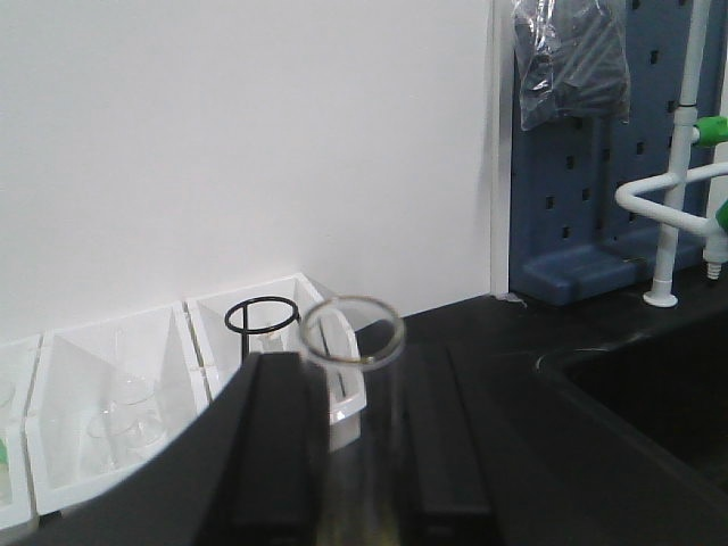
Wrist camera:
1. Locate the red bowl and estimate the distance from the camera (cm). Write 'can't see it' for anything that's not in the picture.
can't see it
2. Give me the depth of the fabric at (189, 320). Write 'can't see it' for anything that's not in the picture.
can't see it
3. Find a blue pegboard. Give the pixel, then the depth in cm. Write 'can't see it' for anything that's not in the picture.
(592, 171), 87.7 centimetres
